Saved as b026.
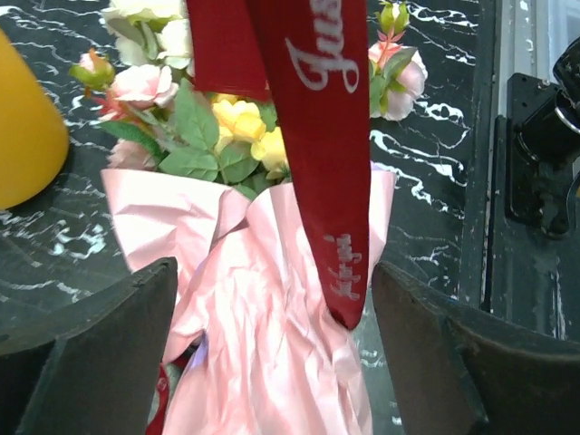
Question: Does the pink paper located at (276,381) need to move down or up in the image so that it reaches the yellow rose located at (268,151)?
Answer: up

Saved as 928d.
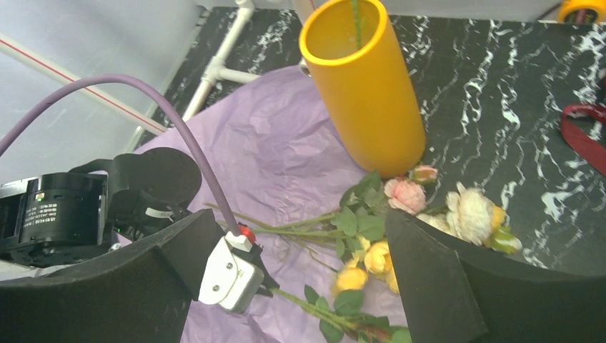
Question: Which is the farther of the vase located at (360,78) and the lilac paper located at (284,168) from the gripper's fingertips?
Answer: the lilac paper

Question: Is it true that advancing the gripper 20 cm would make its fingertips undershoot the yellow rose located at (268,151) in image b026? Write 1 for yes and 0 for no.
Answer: 0

